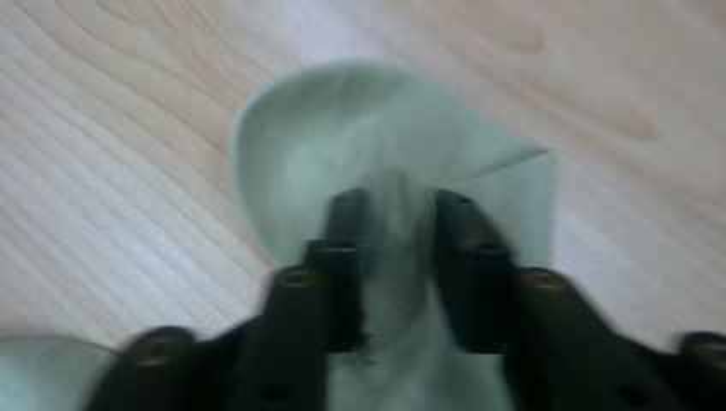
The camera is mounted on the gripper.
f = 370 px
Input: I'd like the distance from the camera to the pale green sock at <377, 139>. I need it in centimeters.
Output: The camera is 10.5 centimeters from the pale green sock at <377, 139>.
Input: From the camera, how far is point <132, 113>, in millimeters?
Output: Roughly 121 millimeters.
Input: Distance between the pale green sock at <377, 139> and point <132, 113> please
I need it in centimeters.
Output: Estimated: 8.2 centimeters.
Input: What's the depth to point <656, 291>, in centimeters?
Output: Estimated at 12.2 centimeters.
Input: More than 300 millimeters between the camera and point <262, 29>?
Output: no
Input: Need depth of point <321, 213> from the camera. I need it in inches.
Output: Close to 4.0 inches.
